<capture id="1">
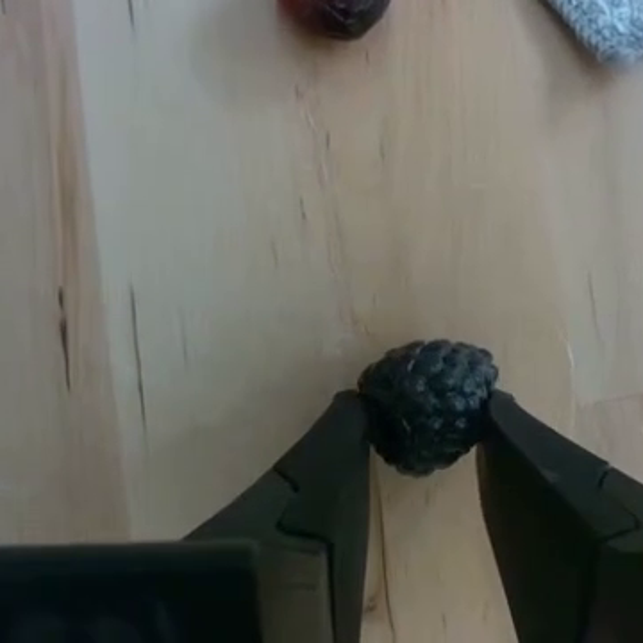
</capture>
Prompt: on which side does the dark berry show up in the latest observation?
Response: Right

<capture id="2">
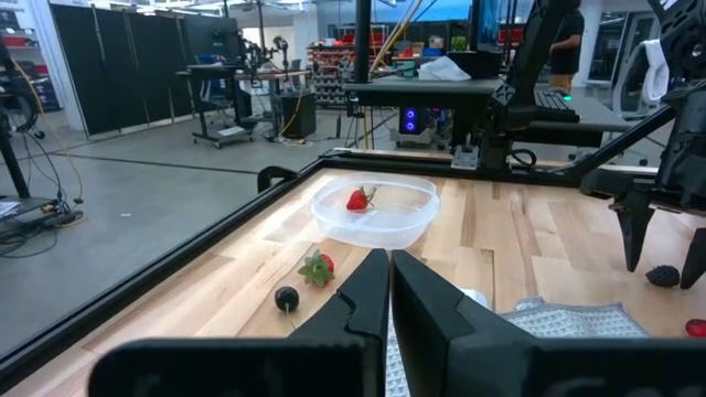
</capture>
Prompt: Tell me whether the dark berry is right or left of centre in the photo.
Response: Right

